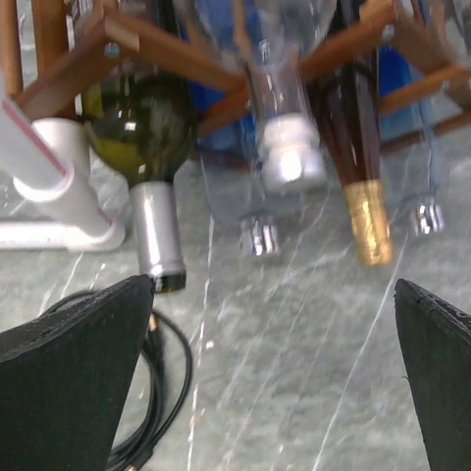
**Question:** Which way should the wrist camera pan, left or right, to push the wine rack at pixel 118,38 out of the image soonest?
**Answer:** right

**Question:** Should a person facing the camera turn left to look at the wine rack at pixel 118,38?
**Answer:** no

